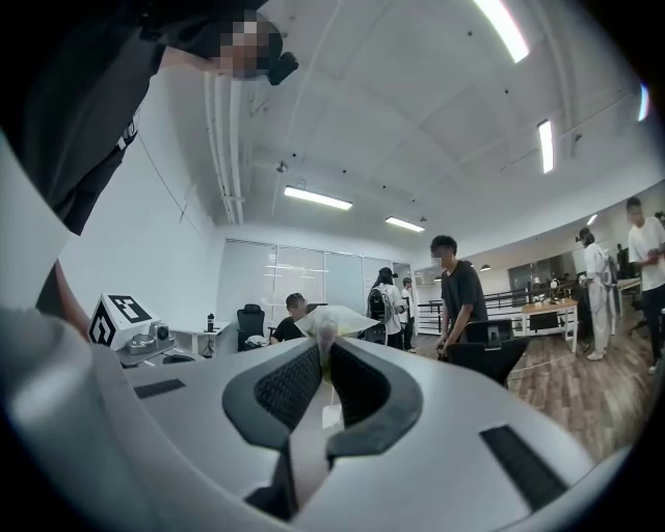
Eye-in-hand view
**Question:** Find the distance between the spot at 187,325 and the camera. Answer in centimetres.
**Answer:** 164.6

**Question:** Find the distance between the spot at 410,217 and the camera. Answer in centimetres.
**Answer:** 448.1

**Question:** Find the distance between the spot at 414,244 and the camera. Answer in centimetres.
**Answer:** 523.4

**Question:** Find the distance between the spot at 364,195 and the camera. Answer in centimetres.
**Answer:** 368.2

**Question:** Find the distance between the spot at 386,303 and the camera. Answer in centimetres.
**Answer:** 191.6

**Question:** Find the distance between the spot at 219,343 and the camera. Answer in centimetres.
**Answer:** 243.7

